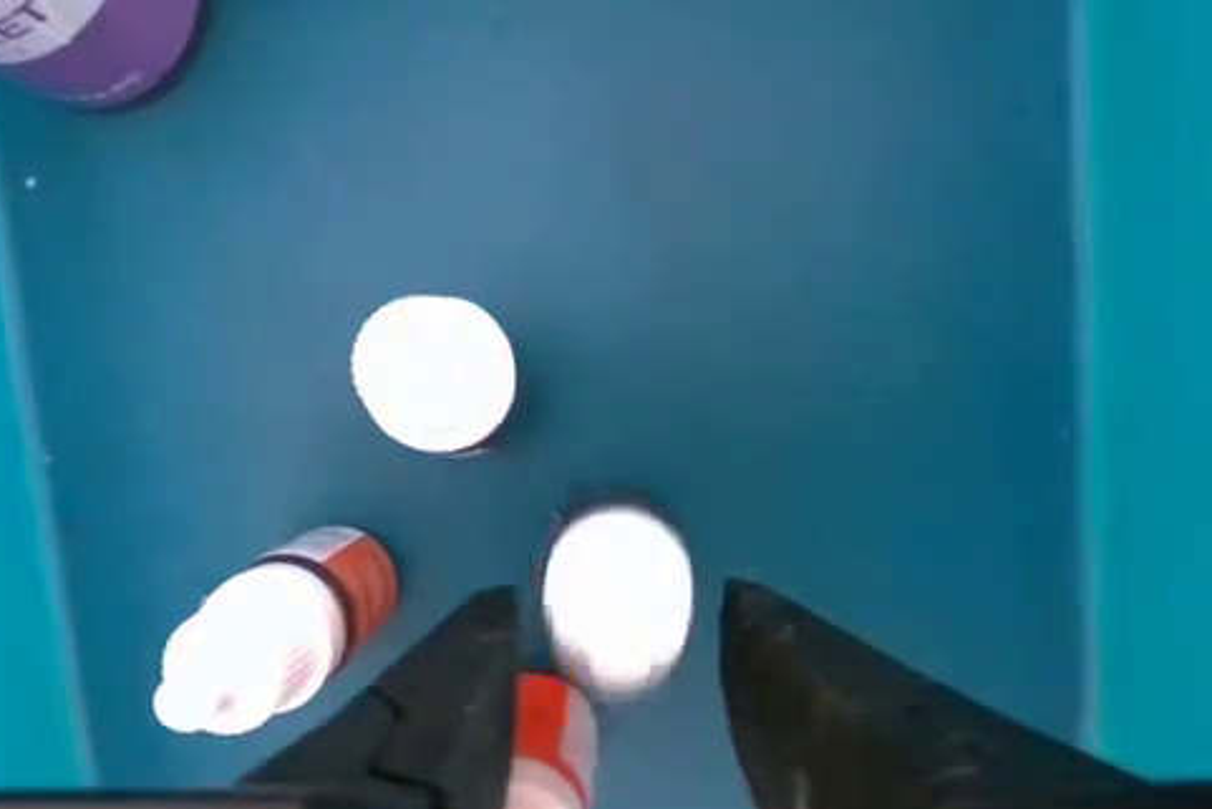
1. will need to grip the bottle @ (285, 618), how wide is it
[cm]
1.7 cm.
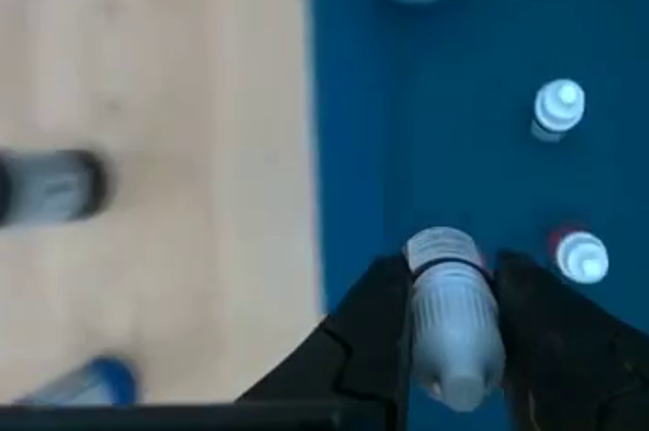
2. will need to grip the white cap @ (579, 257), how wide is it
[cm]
1.8 cm.
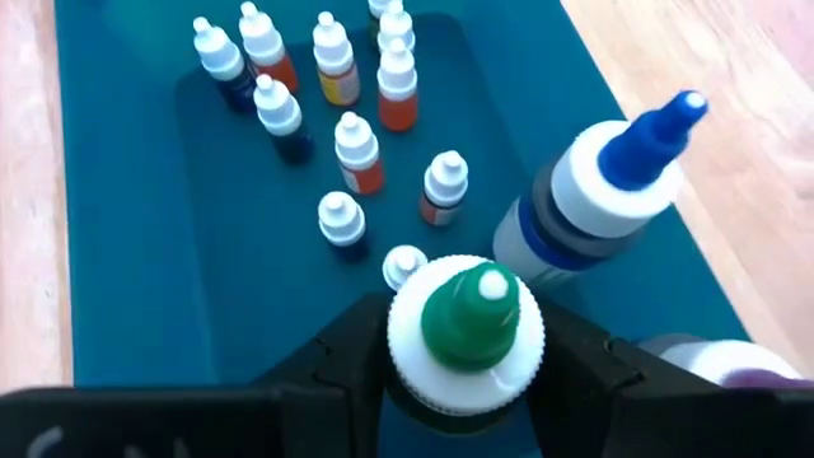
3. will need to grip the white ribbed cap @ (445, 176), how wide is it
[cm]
1.7 cm.
